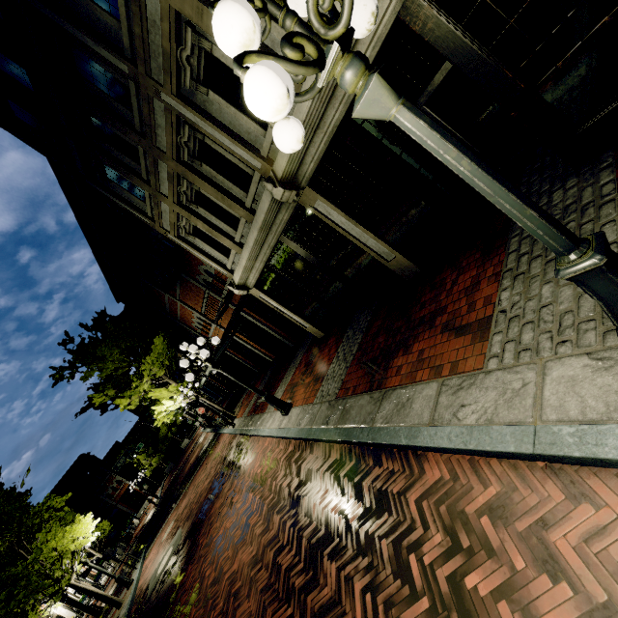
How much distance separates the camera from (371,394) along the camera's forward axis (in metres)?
5.36

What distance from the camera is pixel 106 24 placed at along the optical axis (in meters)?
5.57

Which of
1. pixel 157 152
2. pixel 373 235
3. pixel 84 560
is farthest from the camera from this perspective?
pixel 84 560

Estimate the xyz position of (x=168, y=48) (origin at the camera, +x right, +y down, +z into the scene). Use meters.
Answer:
(-2.36, -4.38, 5.20)

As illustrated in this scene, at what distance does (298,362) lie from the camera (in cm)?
1198

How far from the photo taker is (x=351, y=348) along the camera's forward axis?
7680 mm

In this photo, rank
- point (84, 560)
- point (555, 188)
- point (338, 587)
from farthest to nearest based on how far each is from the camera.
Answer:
point (84, 560), point (555, 188), point (338, 587)

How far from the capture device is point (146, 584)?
1338cm

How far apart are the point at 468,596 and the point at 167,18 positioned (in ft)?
26.1

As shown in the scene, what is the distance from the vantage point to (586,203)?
11.6 ft

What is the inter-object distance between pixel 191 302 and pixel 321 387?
1241cm

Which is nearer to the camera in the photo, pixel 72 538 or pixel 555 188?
pixel 555 188

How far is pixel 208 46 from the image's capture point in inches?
198

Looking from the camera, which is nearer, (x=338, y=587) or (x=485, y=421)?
(x=485, y=421)

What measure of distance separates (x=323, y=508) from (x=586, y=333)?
13.9 feet

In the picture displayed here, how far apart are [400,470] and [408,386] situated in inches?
44.8

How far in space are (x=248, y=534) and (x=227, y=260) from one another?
7546 mm

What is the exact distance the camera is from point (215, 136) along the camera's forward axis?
6.22 metres

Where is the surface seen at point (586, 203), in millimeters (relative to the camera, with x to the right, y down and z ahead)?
(3176, -1210, 3535)

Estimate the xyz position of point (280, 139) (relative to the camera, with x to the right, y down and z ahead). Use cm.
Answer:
(-21, -126, 229)

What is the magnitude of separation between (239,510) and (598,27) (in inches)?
427

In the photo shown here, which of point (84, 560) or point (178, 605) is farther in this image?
point (84, 560)

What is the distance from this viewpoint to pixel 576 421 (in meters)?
2.31
